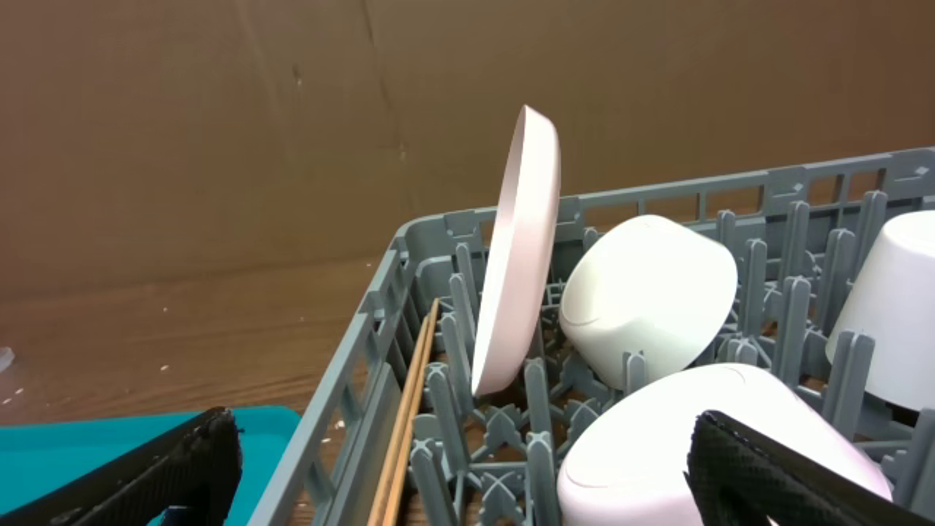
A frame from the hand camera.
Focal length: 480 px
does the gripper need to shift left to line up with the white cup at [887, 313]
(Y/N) N.
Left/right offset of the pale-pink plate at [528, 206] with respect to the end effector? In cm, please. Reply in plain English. Compared with the fingertips, the pale-pink plate sits off to the side by 2.9 cm right.
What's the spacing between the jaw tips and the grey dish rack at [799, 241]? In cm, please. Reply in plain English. The gap between the jaw tips and the grey dish rack is about 38.6 cm.
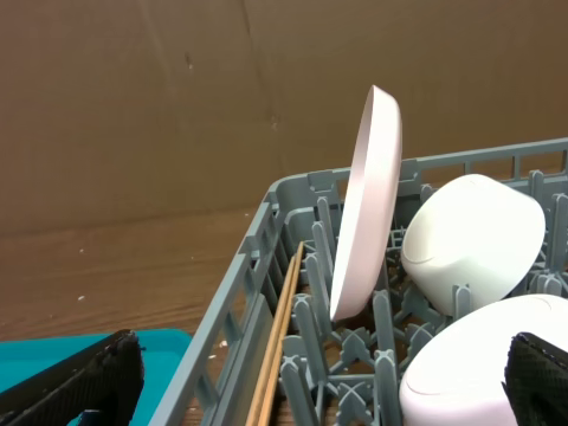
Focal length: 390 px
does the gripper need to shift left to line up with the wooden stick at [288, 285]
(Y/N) Y.
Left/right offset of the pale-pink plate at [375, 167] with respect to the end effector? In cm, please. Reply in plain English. Compared with the fingertips, the pale-pink plate sits off to the side by 2.9 cm right.
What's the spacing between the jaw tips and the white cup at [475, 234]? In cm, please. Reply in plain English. The gap between the jaw tips and the white cup at [475, 234] is about 20.3 cm.
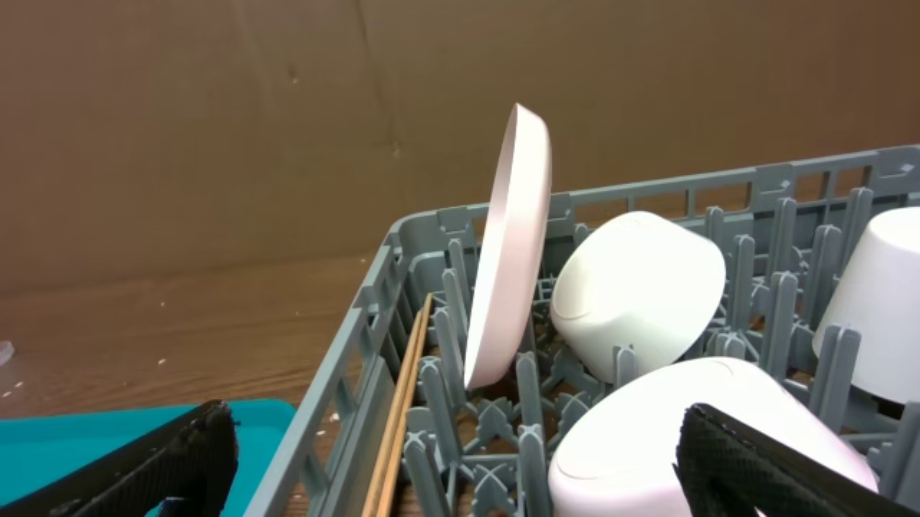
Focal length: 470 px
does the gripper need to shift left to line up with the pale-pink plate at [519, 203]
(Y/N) N.
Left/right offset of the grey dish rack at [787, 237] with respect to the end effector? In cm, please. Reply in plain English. Compared with the fingertips, the grey dish rack sits off to the side by 26.3 cm right.
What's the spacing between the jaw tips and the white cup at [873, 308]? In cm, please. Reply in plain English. The gap between the jaw tips and the white cup at [873, 308] is about 25.8 cm.
